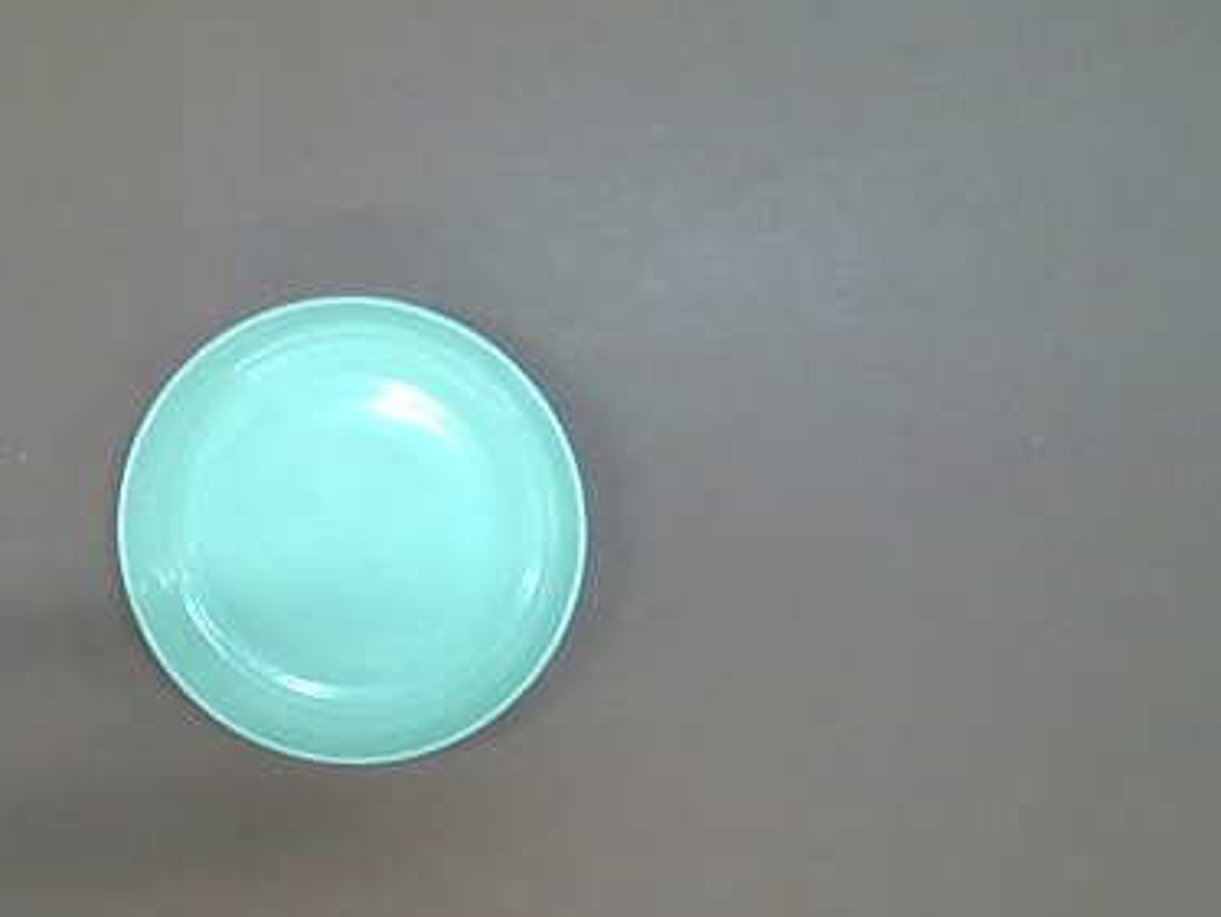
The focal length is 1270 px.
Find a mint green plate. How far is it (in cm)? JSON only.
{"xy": [354, 523], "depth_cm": 55.4}
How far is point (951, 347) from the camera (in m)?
0.54
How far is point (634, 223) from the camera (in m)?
0.53
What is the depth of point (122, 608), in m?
0.56
